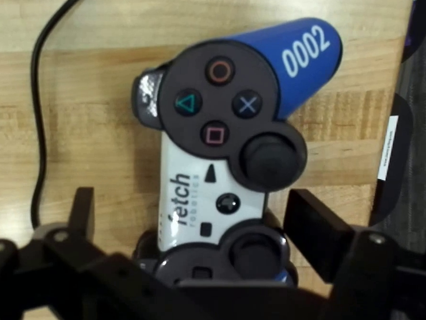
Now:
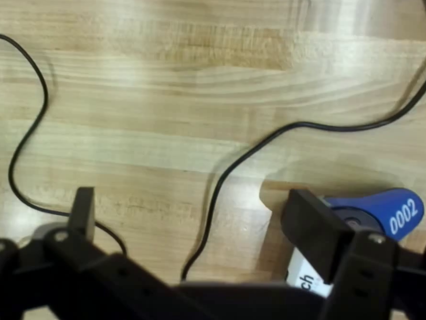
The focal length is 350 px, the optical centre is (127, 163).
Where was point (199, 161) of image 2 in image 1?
[7, 35]
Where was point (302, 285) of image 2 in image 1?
[177, 191]
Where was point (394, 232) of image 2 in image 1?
[292, 74]
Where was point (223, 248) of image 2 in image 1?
[80, 169]
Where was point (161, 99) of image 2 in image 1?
out of view
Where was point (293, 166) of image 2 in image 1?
[145, 19]
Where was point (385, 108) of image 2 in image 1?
out of view
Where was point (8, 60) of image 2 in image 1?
out of view
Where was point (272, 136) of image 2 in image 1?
out of view
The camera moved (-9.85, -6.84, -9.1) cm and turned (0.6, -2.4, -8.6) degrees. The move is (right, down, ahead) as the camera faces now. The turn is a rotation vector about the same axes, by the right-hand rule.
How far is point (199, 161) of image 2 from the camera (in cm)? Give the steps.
Same point in image 1: (7, 35)
Lens distortion: small
Corrected for the turn = (7, 35) rotated by (-0.6, 2.4, 8.6) degrees = (43, 26)
Parallax in x = 43 - 199 = -156 px
Pixels from centre = 43 - 127 = -84 px
Depth = (focal length · move right - pixels from centre · move ahead) / parallax = (350 · (-9.85) - (-84) · (-9.1)) / (-156) = (-3447.5 - 764.4) / (-156) = -4211.9 / (-156) = 27.0 cm
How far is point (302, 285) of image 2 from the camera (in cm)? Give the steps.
Same point in image 1: (177, 191)
Lens distortion: small
Corrected for the turn = (177, 191) rotated by (-0.6, 2.4, 8.6) degrees = (187, 203)
Parallax in x = 187 - 302 = -115 px
Pixels from centre = 187 - 127 = 60 px
Depth = (focal length · move right - pixels from centre · move ahead) / parallax = (350 · (-9.85) - 60 · (-9.1)) / (-115) = (-3447.5 - (-546)) / (-115) = -2901.5 / (-115) = 25.2 cm
